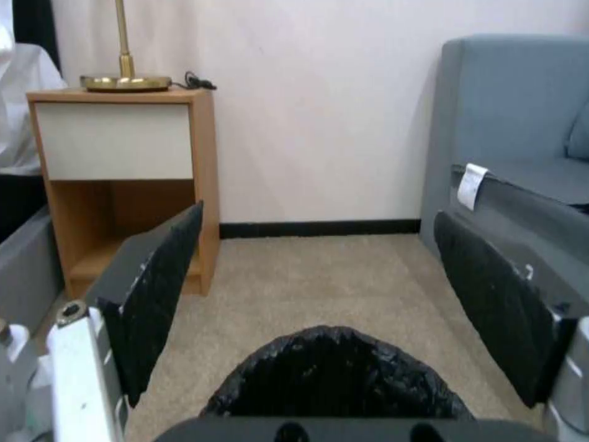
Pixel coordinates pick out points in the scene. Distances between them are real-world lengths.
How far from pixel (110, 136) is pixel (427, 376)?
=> 32 inches
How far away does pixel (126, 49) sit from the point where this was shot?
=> 33 inches
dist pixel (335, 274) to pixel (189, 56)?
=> 30 inches
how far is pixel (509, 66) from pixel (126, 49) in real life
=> 47 inches
